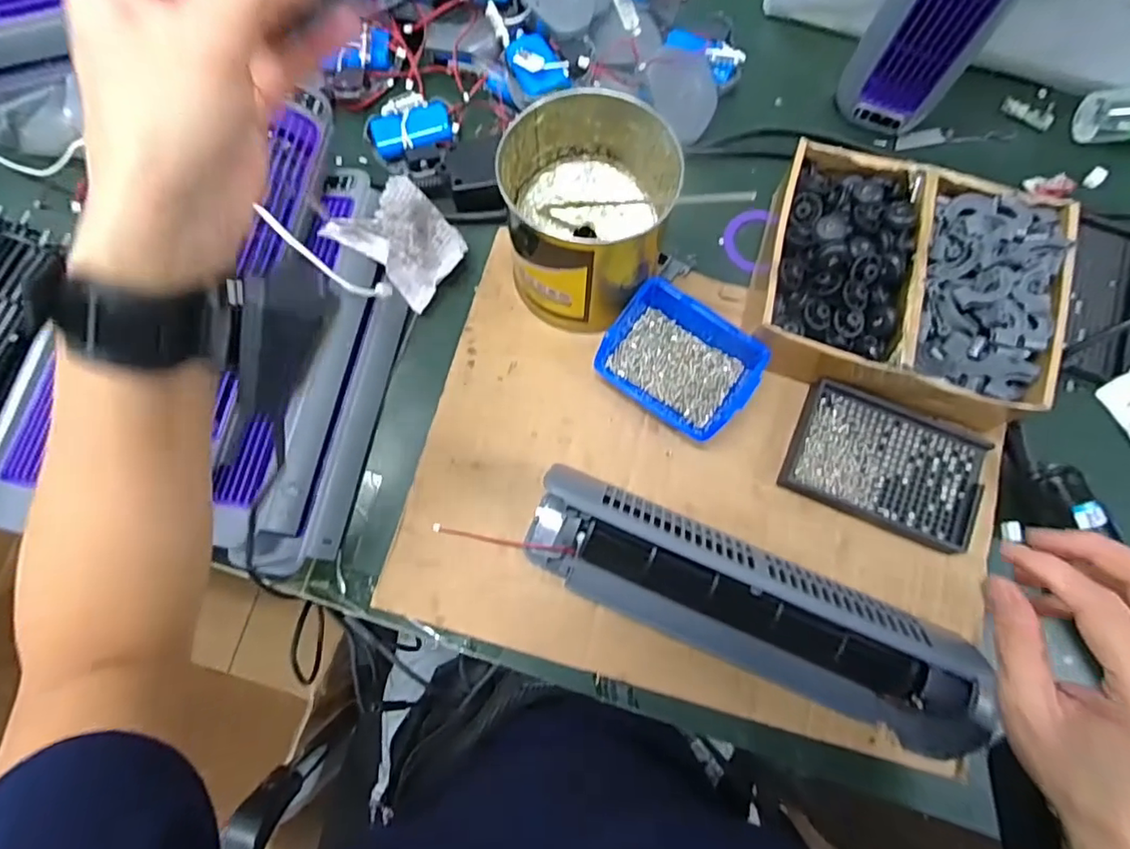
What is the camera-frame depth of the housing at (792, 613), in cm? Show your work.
Edge pixels: (535, 509), (1000, 727)
Actual span across the line of sight ≈ 34.5 cm
Apparent span = √((1000 − 535)² + (727 − 509)²) = 514 px
Focal length ≈ 580 px
Depth = focal length × actual span / apparent span = 580 × 34.5 / 514 = 38.9 cm
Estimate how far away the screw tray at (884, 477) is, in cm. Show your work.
Edge pixels: (794, 431), (981, 502)
Actual span across the line of sight ≈ 15.3 cm
Apparent span = √((981 − 794)² + (502 − 431)²) = 200 px
Depth = focal length × actual span / apparent span = 580 × 15.3 / 200 = 44.4 cm
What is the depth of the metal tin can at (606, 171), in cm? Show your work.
Edge pixels: (589, 86), (589, 332)
Actual span across the line of sight ≈ 18.3 cm
Apparent span = 332 − 86 = 246 px
Depth = focal length × actual span / apparent span = 580 × 18.3 / 246 = 43.1 cm
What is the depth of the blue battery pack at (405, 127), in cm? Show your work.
Edge pixels: (371, 142), (451, 116)
Actual span across the line of sight ≈ 7.4 cm
Apparent span = √((451 − 371)² + (142 − 116)²) = 84 px
Depth = focal length × actual span / apparent span = 580 × 7.4 / 84 = 51.1 cm
